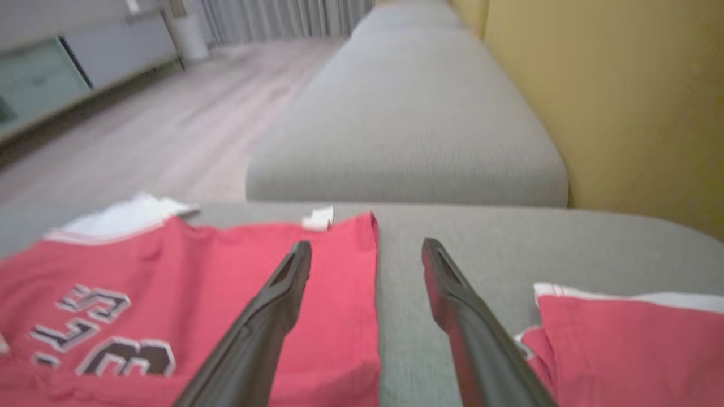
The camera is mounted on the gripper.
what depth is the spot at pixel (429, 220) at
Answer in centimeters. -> Roughly 30.3 cm.
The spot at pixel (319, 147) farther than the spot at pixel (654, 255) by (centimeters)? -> Roughly 22.5 cm.
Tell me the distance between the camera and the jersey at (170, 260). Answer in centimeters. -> Roughly 24.6 cm.
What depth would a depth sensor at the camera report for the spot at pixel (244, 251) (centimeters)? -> Roughly 26.7 cm.
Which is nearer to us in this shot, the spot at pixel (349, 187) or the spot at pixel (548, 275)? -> The spot at pixel (548, 275).
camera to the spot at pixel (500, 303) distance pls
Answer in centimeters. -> Roughly 21.2 cm.
